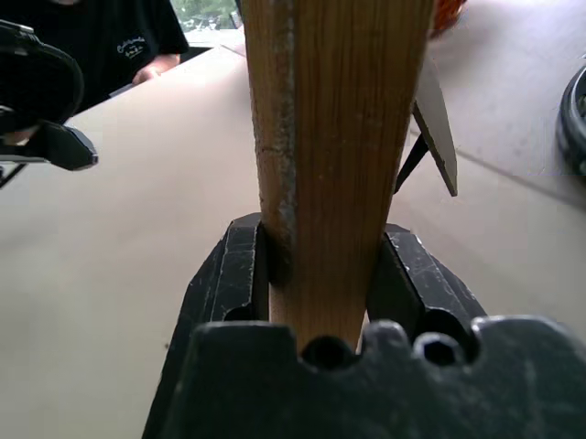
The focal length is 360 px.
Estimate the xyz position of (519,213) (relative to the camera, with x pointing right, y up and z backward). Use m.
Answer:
(0.133, 0.003, -0.206)

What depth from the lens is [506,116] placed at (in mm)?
275

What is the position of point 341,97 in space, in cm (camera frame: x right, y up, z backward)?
(1.0, 2.2, -6.5)

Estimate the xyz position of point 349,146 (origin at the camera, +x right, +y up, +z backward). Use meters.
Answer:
(0.011, 0.014, -0.068)

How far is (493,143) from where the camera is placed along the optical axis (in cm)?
25.7

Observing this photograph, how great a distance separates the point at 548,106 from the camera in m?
0.272

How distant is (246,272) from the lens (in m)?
0.071

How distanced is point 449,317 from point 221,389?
4.0cm

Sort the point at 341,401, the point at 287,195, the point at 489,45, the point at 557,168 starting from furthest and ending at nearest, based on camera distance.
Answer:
1. the point at 489,45
2. the point at 557,168
3. the point at 287,195
4. the point at 341,401

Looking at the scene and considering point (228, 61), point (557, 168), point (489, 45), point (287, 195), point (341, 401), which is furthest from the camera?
point (228, 61)

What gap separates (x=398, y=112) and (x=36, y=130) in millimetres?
262

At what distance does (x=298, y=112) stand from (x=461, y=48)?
0.398 meters

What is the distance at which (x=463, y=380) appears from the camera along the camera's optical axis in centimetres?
5.5

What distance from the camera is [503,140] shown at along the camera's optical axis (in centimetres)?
25.7

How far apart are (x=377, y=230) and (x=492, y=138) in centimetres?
23.0

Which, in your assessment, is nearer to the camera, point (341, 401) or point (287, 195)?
point (341, 401)

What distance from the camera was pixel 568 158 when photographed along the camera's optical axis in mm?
227

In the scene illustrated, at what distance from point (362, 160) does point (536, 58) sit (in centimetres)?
35.8

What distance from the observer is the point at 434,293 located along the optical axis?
0.066 meters

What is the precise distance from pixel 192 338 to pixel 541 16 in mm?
493

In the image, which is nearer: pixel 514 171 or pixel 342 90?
pixel 342 90

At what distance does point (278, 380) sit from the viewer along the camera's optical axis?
0.178 ft
